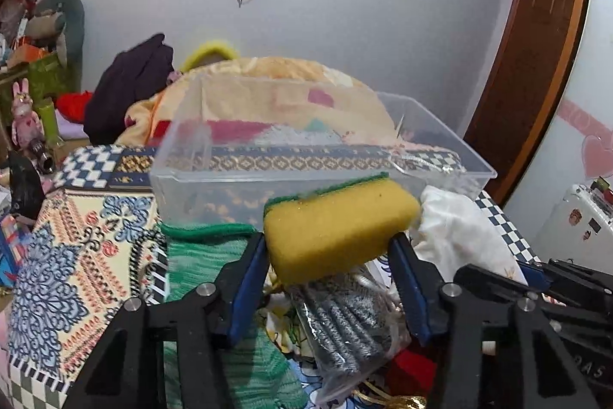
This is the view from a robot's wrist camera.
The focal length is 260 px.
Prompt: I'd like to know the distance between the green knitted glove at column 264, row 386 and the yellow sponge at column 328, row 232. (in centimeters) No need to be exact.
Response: approximately 8 cm

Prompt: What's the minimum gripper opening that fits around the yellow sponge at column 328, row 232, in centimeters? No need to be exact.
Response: approximately 4 cm

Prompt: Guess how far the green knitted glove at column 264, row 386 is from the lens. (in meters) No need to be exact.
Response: approximately 0.09 m

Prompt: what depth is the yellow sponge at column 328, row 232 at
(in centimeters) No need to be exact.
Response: approximately 10 cm

